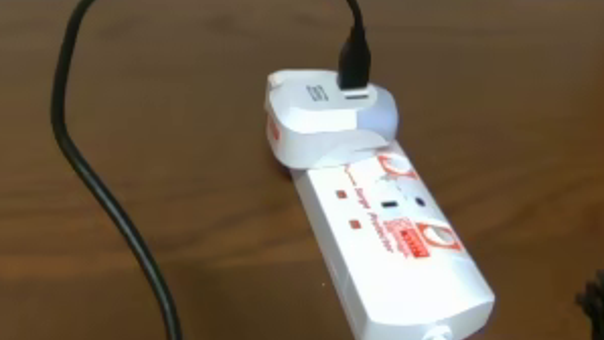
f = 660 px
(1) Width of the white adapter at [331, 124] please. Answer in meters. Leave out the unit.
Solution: 0.069
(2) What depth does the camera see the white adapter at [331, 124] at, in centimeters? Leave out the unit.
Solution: 34.4
